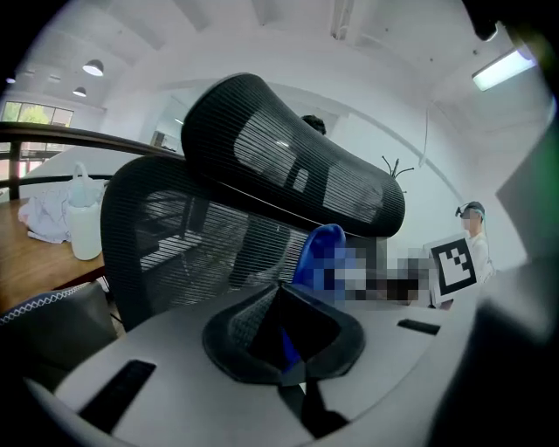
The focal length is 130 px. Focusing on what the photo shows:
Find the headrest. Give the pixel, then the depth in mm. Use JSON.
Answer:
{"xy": [288, 165], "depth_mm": 161}

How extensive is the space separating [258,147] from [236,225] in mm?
97

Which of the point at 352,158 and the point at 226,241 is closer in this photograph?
the point at 226,241

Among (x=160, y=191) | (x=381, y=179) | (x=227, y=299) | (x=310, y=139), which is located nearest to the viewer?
(x=227, y=299)

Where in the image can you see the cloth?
(316, 253)

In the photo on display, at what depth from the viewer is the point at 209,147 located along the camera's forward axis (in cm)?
10.4

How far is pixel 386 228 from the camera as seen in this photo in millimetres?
212

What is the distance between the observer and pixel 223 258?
0.528 ft

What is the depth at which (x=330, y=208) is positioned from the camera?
0.650 ft

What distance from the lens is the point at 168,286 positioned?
5.06 inches

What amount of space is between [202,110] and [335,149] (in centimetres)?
20.9

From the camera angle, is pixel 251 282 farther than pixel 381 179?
No

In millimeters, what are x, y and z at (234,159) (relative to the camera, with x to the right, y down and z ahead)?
(-44, -63, 124)

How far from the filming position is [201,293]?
152mm

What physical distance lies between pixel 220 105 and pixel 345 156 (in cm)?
21.3

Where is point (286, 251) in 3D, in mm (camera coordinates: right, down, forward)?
(12, 46, 201)

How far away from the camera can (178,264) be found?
0.135 meters

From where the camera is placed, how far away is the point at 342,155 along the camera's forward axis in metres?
0.210

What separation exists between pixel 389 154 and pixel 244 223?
1.703 metres
